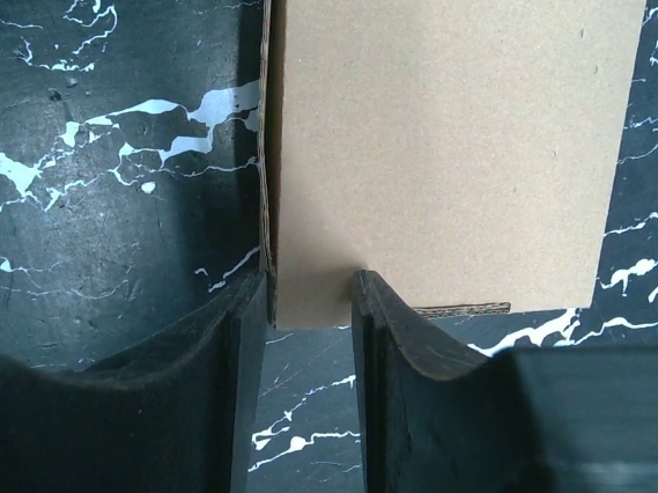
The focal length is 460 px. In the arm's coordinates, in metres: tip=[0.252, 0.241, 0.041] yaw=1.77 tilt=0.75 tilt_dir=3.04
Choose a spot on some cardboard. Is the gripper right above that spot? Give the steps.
Cardboard: pixel (444, 101)
Spot straight below the gripper: (309, 278)
Offset right in the image ~ 0.042 m
Offset up in the image ~ 0.057 m
Image right, in the arm's axes = (cos(yaw), sin(yaw)) = (cos(1.77), sin(1.77)) = (-0.198, 0.980)
Image up, in the arm's axes = (-sin(yaw), cos(yaw)) = (-0.980, -0.198)
Move = offset right * image right + offset up * image up = 0.042 * (-0.198, 0.980) + 0.057 * (-0.980, -0.198) = (-0.064, 0.030) m
New position = tip + move = (0.252, 0.241) + (-0.064, 0.030) = (0.188, 0.271) m
Distance to move = sqrt((-0.064)**2 + 0.030**2) = 0.071 m
Lined up (within 0.02 m)? 0.071 >= 0.02, so no
